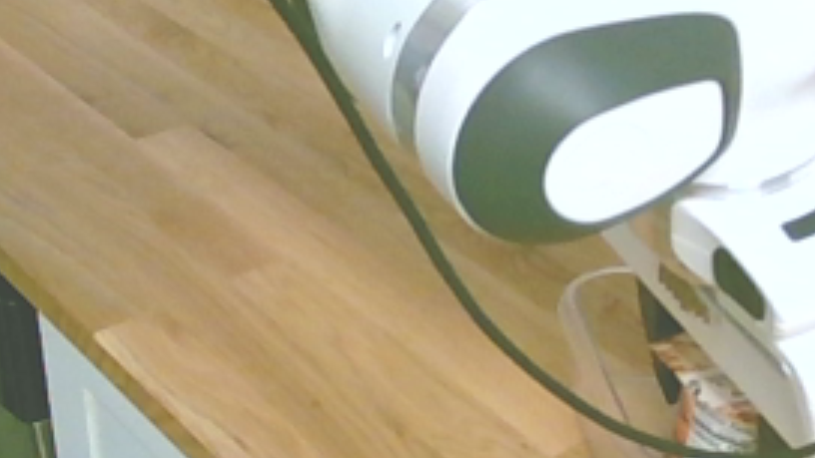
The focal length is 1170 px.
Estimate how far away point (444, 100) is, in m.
0.388
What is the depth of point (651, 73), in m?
0.376
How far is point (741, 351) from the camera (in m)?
0.519
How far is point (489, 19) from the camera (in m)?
0.385
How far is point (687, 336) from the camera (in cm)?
62.6
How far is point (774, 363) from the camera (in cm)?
49.4
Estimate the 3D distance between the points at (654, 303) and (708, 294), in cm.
8.7
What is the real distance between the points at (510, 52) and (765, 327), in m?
0.157
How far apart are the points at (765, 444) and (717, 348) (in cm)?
5.4
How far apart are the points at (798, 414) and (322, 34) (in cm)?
25.0
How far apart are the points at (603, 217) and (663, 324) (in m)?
0.224
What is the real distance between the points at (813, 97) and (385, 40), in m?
0.162
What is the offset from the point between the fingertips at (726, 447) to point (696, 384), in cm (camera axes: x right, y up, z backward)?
-1.2, 3.3, -2.0
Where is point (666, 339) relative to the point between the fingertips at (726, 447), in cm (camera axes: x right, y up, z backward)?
-3.6, 5.9, 1.5
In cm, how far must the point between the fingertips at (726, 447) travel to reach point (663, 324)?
7.9
